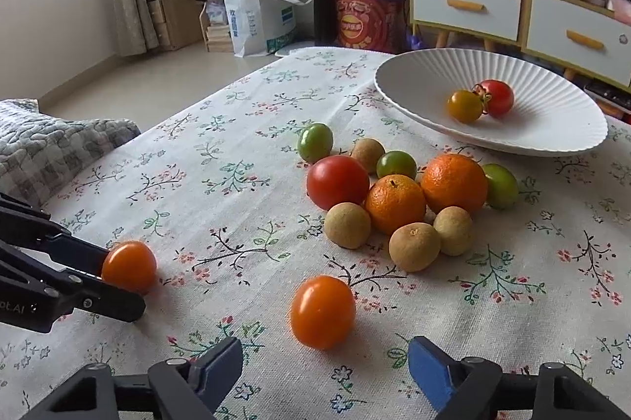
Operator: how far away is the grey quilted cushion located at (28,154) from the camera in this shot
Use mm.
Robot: Maybe 270 millimeters.
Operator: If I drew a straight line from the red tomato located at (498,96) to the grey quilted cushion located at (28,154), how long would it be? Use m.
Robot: Looks like 0.46 meters.
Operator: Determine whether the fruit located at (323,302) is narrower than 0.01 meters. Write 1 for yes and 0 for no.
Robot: 0
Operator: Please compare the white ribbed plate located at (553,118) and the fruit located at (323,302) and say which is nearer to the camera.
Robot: The fruit is in front.
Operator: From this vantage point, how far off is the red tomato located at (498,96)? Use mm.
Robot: I'd say 273 millimeters.
